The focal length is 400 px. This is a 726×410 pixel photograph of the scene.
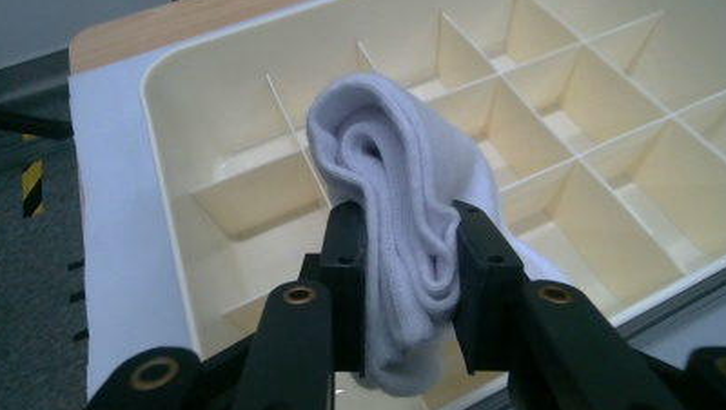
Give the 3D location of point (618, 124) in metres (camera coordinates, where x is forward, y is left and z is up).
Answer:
(0.220, -0.143, 0.045)

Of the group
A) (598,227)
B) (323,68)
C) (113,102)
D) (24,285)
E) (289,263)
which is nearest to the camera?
(598,227)

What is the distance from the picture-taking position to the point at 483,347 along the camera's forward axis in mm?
79

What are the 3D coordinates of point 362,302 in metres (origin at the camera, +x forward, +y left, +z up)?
(0.080, 0.000, -0.020)

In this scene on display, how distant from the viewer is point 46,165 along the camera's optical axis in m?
1.089

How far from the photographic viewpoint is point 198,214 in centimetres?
18.4

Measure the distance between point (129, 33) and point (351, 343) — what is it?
40.6cm

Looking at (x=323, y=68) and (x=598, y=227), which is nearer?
(x=598, y=227)

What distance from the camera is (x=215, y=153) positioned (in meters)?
0.245

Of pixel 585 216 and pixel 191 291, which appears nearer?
pixel 191 291

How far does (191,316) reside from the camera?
12.4 centimetres

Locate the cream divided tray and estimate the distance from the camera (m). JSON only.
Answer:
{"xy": [204, 93], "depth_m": 0.216}

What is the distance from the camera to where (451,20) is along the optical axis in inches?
9.83

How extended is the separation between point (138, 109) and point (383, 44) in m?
0.186

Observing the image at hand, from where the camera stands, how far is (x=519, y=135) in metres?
0.214

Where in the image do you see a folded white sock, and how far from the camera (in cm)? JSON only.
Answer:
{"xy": [396, 220], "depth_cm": 9.1}

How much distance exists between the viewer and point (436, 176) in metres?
0.094

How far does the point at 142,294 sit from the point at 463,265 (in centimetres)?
19.7

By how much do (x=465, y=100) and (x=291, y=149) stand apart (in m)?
0.112
